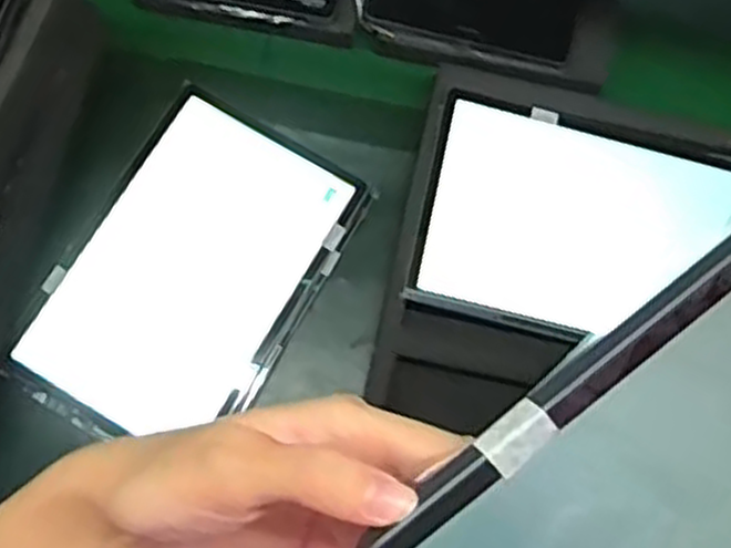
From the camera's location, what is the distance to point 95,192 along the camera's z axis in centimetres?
64.8

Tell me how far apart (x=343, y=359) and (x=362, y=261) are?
0.078 m

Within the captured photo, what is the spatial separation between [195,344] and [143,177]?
0.439 ft

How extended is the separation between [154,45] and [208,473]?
0.499m

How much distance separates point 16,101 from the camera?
51.0 cm

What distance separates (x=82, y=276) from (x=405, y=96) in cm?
28.5

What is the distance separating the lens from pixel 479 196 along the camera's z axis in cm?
64.1

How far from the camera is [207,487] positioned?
0.251m

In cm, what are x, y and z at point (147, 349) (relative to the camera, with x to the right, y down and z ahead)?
(-16.0, 5.5, 64.1)

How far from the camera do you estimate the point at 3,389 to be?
618 mm

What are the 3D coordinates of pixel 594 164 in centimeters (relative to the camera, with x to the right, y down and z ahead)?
(16.7, -8.1, 64.7)

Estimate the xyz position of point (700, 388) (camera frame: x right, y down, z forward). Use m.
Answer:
(0.227, 0.077, 0.612)

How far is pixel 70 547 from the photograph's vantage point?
298 millimetres

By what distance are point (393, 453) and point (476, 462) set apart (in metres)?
0.032

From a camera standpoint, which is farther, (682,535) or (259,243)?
(259,243)

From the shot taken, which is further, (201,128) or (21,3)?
(201,128)

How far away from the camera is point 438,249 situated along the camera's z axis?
2.076 ft

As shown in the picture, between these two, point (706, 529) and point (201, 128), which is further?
point (201, 128)

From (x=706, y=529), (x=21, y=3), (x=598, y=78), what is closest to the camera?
(x=21, y=3)

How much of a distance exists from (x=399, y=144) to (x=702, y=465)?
0.312 m

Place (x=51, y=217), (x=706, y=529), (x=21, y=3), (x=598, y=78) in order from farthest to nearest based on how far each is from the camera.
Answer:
(x=598, y=78)
(x=51, y=217)
(x=706, y=529)
(x=21, y=3)

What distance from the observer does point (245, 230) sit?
2.161ft

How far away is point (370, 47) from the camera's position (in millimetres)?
698
